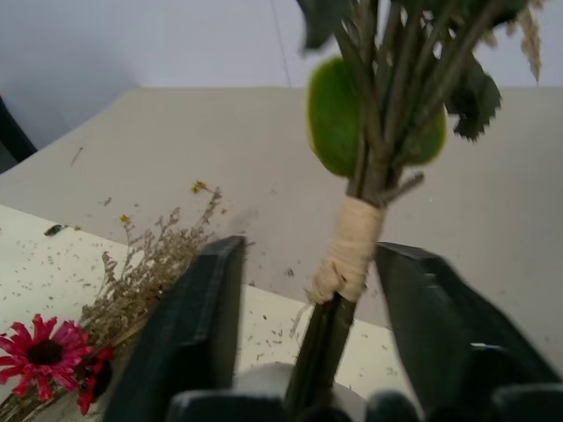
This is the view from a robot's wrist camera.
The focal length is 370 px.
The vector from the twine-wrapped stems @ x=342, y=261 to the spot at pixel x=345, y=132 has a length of 3.5 cm.
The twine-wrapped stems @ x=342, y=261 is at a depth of 9.6 cm.
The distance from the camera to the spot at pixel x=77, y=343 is 25.8 cm.
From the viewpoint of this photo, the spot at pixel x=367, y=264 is 9.6 cm away.
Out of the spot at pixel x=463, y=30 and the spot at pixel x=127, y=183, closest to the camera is the spot at pixel x=463, y=30.
